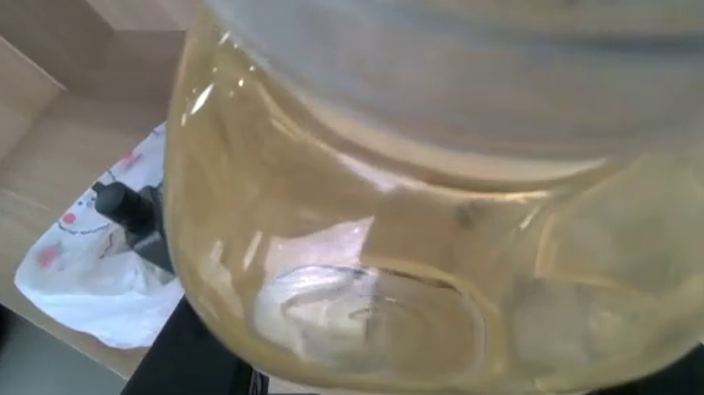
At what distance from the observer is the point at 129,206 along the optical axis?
38.7 cm

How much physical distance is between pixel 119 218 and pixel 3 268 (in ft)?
1.11

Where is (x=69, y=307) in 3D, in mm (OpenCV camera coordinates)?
(-250, 98, 392)

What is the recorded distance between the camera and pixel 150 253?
40.6 cm

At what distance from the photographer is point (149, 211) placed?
1.326 feet

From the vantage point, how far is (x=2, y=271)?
1.924ft

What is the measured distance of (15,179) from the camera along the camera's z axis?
696 mm

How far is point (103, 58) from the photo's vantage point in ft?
2.65

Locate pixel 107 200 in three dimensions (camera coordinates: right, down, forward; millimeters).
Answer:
(-207, 3, 378)

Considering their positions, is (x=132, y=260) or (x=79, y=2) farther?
(x=79, y=2)

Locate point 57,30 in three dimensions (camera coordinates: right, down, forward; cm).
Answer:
(-48.6, -27.6, 73.8)

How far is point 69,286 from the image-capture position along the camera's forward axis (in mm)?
461

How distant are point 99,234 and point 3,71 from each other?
0.42m

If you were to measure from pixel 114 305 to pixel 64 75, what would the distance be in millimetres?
568

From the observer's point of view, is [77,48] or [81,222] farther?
[77,48]

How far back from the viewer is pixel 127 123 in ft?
2.24

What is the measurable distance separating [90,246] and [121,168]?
98 mm

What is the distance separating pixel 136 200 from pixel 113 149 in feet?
1.02

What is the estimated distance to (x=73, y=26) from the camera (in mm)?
757

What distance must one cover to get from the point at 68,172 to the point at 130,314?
1.260ft
